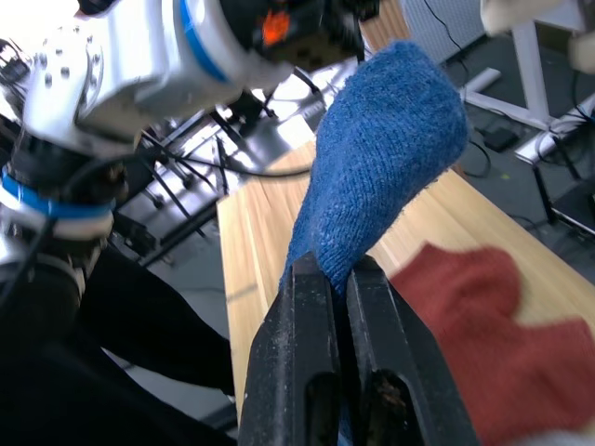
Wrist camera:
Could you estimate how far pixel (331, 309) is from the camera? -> 6.8 cm
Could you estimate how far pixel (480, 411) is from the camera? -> 22.5 cm
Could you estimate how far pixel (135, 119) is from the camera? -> 20.9 cm
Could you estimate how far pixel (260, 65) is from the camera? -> 16.7 cm
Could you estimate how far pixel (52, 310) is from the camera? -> 23.0 cm
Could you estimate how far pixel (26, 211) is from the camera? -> 21.9 cm
